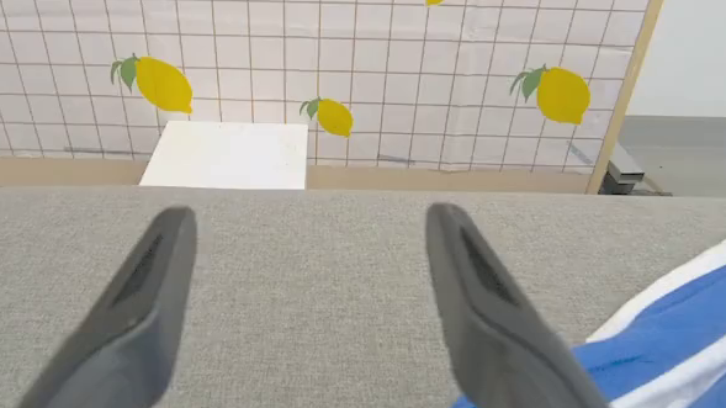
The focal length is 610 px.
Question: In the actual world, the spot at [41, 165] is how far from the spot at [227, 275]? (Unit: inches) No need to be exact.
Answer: 30 inches.

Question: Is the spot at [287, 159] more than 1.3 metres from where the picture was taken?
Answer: No.

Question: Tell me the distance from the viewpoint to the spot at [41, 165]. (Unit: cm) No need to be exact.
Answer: 94 centimetres.

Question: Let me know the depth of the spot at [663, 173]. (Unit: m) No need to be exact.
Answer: 1.15 metres.

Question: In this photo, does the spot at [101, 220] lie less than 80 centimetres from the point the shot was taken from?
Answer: Yes.

